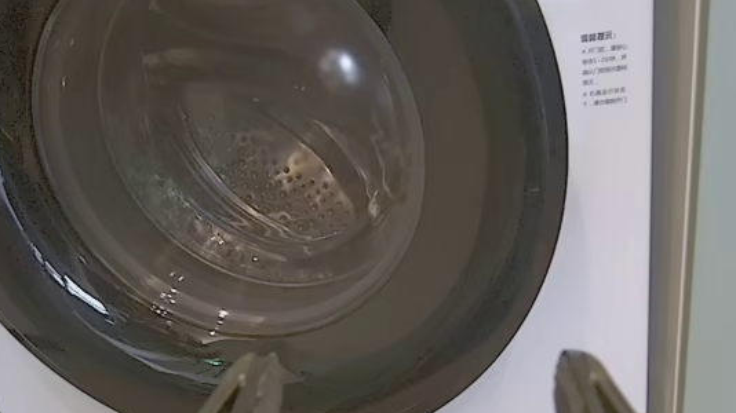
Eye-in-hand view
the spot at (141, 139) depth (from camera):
53.7 cm
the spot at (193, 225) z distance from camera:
56.0 cm
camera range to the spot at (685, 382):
53.8 cm
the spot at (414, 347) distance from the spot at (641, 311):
17.7 cm
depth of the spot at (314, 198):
53.2 cm
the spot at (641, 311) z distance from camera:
50.7 cm
